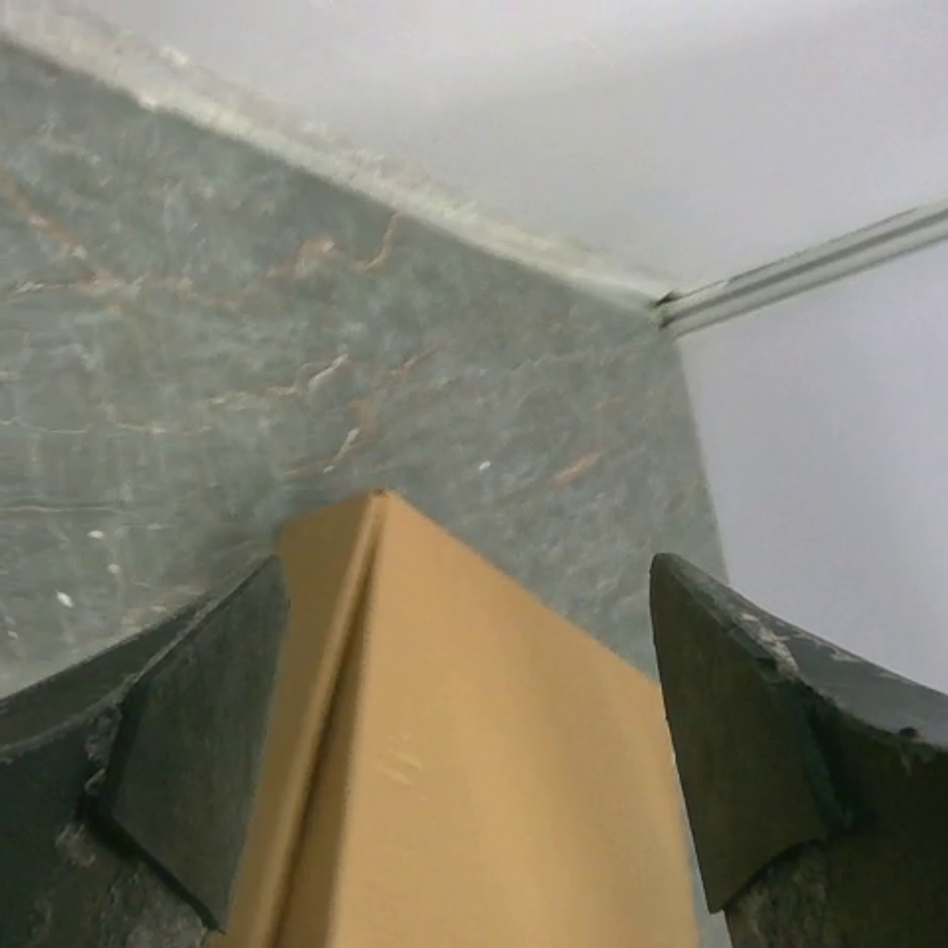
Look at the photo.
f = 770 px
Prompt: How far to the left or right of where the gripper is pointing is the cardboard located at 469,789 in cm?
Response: Right by 0.2 cm

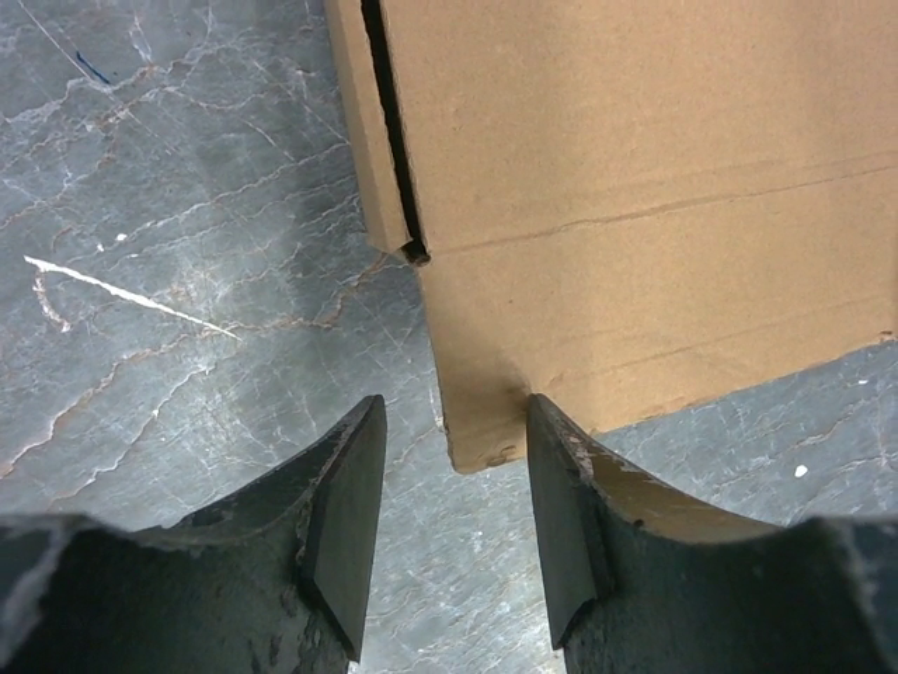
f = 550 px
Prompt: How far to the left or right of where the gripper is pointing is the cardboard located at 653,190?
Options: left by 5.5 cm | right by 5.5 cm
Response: right by 5.5 cm

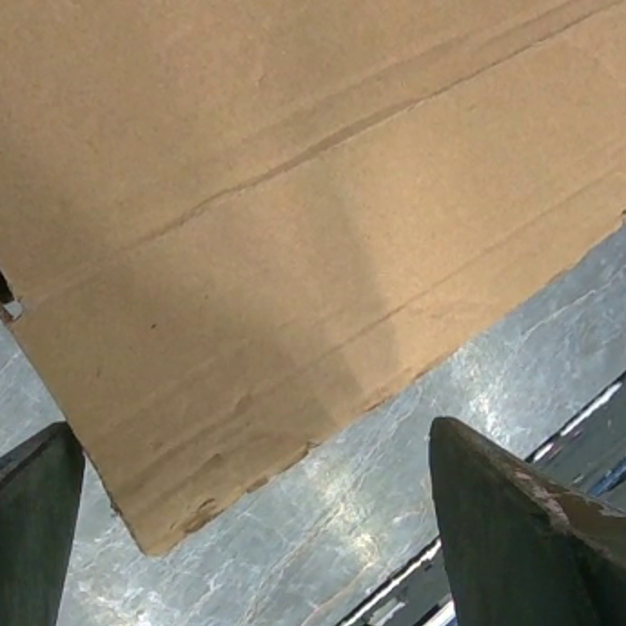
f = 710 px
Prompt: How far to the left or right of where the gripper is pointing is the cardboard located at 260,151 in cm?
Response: Right by 0.3 cm

